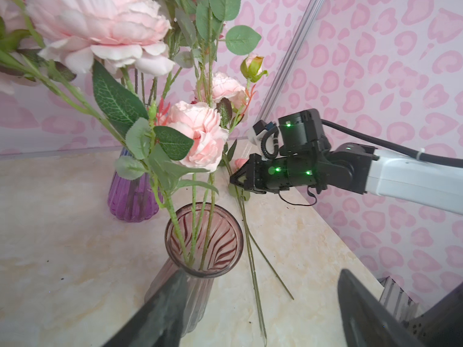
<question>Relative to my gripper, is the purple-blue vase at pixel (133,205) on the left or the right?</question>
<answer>left</answer>
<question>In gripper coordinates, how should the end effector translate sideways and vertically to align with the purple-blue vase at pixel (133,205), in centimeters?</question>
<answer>left 25.7; down 17.2</answer>
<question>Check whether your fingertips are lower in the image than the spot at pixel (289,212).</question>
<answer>yes</answer>
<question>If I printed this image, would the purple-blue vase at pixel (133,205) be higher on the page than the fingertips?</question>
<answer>yes</answer>
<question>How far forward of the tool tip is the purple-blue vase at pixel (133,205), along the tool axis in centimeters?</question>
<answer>28.3</answer>
